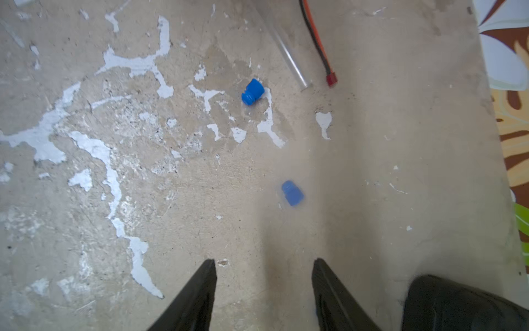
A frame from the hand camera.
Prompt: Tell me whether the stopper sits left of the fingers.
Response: No.

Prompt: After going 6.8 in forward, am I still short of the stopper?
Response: No.

